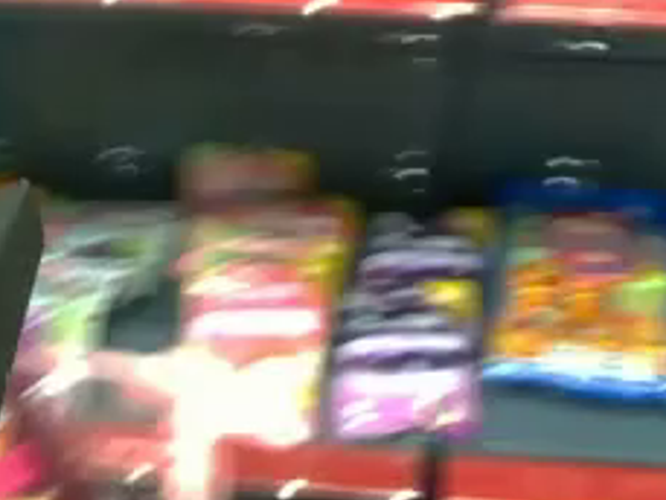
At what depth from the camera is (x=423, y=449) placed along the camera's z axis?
685 mm

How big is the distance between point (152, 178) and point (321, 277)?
0.233m

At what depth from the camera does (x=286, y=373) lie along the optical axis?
726mm

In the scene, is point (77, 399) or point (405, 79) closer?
point (77, 399)

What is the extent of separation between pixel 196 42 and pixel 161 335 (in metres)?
0.246

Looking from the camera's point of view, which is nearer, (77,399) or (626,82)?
(77,399)

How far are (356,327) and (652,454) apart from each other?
24.4cm

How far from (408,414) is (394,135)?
0.271m

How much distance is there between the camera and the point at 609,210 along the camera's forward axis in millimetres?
824

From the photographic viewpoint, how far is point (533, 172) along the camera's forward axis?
2.846 ft

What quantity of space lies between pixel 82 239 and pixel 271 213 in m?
0.172

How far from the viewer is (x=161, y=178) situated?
2.994ft

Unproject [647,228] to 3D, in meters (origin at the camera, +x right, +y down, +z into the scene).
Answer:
(0.270, -0.018, 0.812)

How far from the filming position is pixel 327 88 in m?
0.824

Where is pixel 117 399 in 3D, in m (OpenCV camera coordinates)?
(-0.112, 0.078, 0.496)

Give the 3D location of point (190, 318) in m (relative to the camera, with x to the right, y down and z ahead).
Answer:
(-0.113, 0.055, 0.759)

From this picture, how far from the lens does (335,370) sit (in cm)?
73.3

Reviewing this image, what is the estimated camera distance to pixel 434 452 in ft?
2.249

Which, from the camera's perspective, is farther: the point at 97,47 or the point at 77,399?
the point at 97,47

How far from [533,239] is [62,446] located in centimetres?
46.4

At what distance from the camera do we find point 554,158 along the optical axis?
2.803 feet
